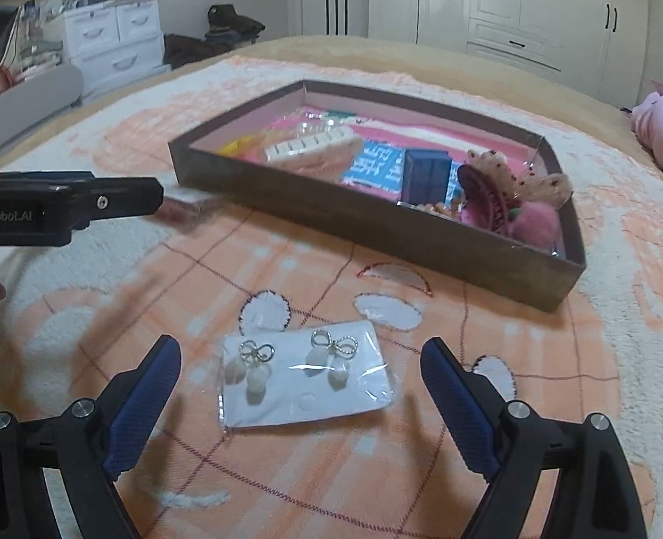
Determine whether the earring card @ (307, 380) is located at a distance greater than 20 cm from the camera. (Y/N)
N
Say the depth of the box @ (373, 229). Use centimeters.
approx. 18.7 cm
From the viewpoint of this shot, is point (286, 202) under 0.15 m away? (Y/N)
N
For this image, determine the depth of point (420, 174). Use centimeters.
approx. 20.0 cm
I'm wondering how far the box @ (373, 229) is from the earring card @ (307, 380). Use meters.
approx. 0.100 m
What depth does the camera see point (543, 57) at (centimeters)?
approx. 169.1 cm
